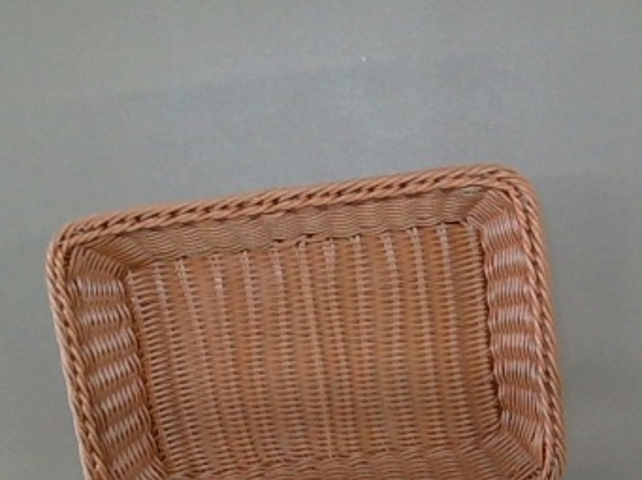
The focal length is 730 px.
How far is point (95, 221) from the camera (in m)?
0.484
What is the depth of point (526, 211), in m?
0.484
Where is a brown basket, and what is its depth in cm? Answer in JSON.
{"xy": [326, 354], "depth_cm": 56.1}
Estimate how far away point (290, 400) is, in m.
0.567
